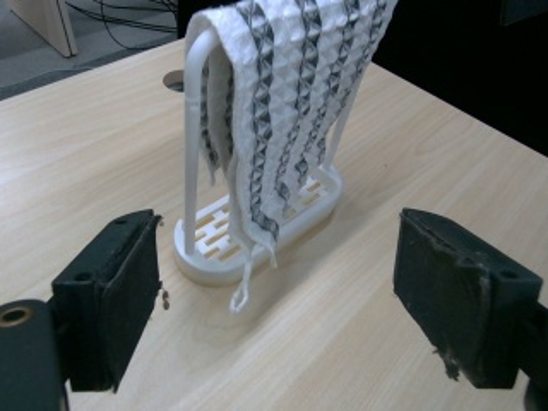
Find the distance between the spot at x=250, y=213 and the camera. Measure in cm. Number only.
22.3

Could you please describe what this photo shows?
A white cloth with dark patterned stripes hangs over a white rack that has a slotted base. The rack stands on a light wood-look tabletop, with two dark gripper fingers reaching in from the left and right. Some cables can be seen in the background at the top left.

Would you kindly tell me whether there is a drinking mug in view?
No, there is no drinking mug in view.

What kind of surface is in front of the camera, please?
It is a light tabletop with a wood-grain look.

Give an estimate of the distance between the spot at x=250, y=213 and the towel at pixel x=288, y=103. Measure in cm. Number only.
6.8

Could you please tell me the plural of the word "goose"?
Geese

